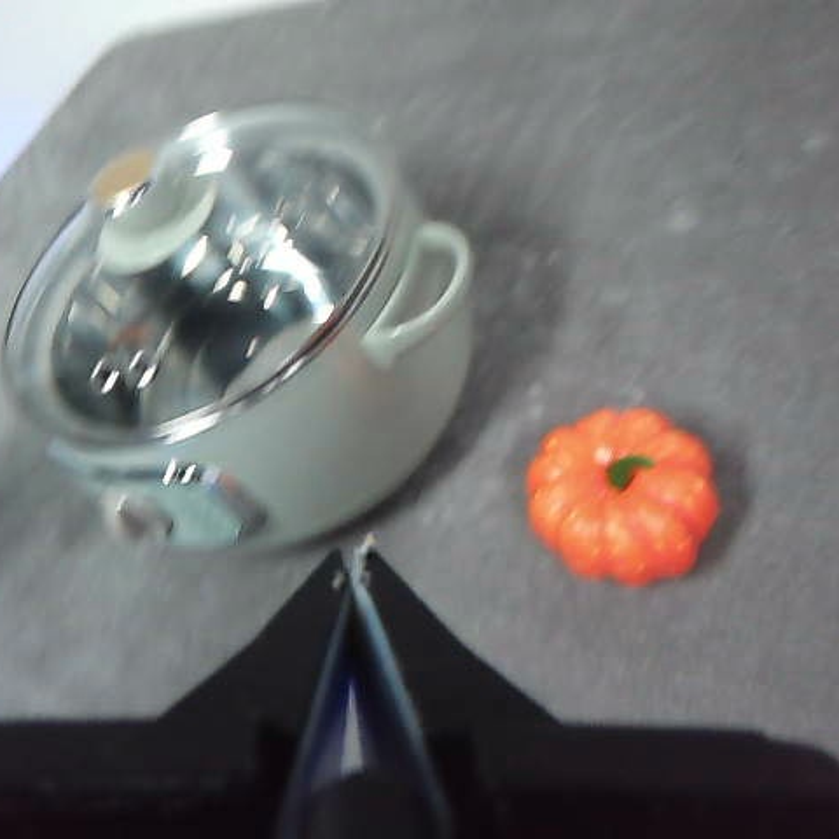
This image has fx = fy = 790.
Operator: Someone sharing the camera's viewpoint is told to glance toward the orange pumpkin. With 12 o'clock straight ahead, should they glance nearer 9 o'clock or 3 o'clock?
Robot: 3 o'clock
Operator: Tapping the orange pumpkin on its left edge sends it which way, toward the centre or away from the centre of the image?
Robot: away from the centre
